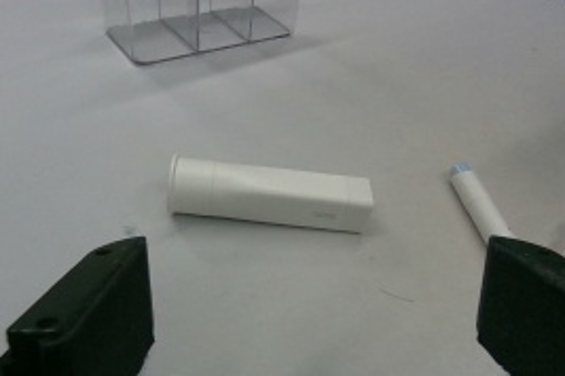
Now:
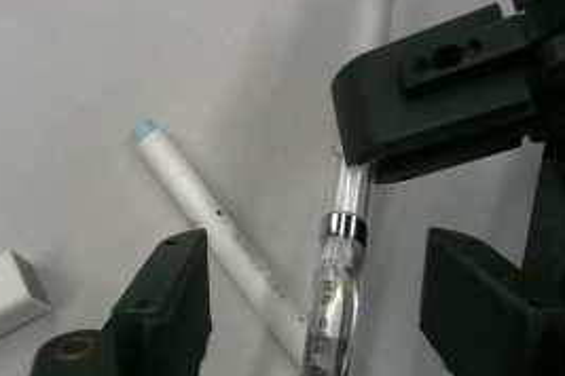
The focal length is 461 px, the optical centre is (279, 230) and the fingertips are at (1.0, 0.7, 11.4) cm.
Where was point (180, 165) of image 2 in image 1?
[484, 193]
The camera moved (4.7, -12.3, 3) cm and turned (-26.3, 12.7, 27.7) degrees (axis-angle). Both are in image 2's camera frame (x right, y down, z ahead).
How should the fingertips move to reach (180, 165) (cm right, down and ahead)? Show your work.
In image 1: (484, 193)
Lens distortion: small
Corrected for the turn = (484, 193) rotated by (26.3, -12.7, -27.7) degrees = (301, -112)
Disparity in y = -112 − 165 = -277 px
Pixels from centre = -112 − 230 = -342 px
Depth = (focal length × move down − pixels from centre × move ahead) ÷ disparity = (461 × (-12.3) − (-342) × 3) ÷ (-277) = (-5670.3 − (-1026)) ÷ (-277) = -4644.3 ÷ (-277) = 16.8 cm
Right of the camera = (x − centre x) × depth ÷ focal length = (180 − 279) × 16.8 ÷ 461 = -3.6 cm
Down from the camera = (y − centre y) × depth ÷ focal length = (165 − 230) × 16.8 ÷ 461 = -2.4 cm
Offset = (right, down, depth) − fingertips = (-3.6, -2.4, 16.8) − (1.0, 0.7, 11.4) = (-4.6, -3.1, 5.4) cm
If I closed now, would that point be between the fingertips? no
